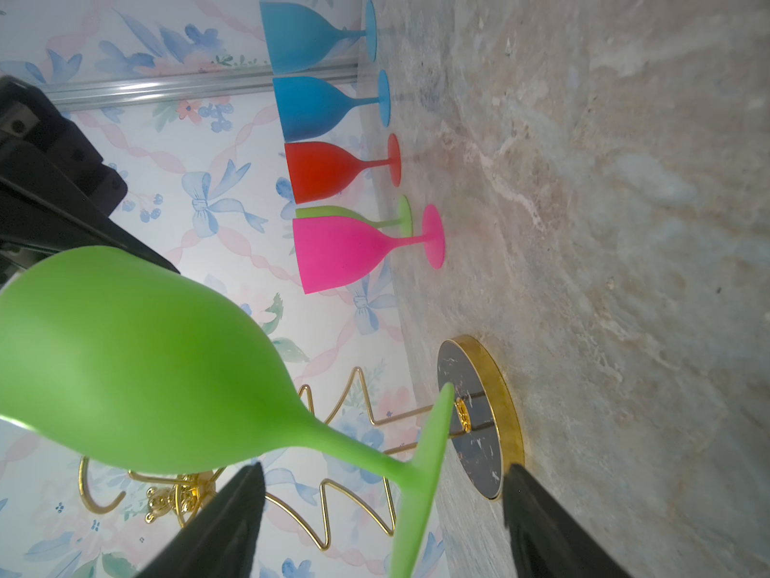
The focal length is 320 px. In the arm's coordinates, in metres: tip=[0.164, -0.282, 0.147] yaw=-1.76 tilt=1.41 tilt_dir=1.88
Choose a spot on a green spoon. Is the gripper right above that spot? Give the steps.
Green spoon: at (118, 358)
Where the gripper would land: (767, 393)
Gap right in the picture: about -0.052 m
Gap up in the picture: about 0.002 m
Picture right, in the arm's axes = (cos(yaw), sin(yaw)) = (cos(-1.76), sin(-1.76)) = (-0.188, -0.982)
Picture up, in the arm's axes = (-sin(yaw), cos(yaw)) = (0.982, -0.188)
Move = gap right * picture right + gap up * picture up = -0.052 * (-0.188, -0.982) + 0.002 * (0.982, -0.188) = (0.012, 0.051) m
Goal = tip + move = (0.164, -0.282) + (0.012, 0.051) = (0.176, -0.231) m
Length of the move = sqrt(0.012^2 + 0.051^2) = 0.052 m
Lined up (within 0.02 m)? 0.052 >= 0.02, so no
